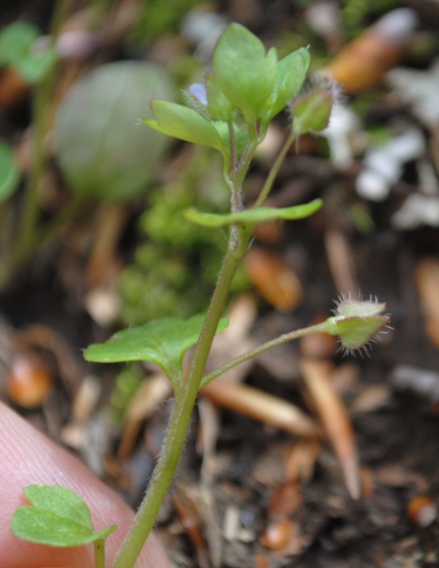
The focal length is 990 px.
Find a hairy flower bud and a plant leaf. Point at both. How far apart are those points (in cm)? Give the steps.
Hairy flower bud: at (357, 322), depth ≈ 6.6 cm
Plant leaf: at (153, 345), depth ≈ 7.1 cm
Offset across the image ≈ 1.4 cm
Depth offset = 7.1 − 6.6 = 0.5 cm
Total distance = √(offset across the image² + depth offset²) = √(1.4² + 0.5²) = 1.5 cm
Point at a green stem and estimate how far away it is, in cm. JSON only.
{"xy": [262, 350], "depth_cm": 6.7}
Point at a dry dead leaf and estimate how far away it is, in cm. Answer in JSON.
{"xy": [333, 421], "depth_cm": 9.1}
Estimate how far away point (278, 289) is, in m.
0.102
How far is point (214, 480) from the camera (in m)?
0.090
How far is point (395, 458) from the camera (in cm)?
8.8
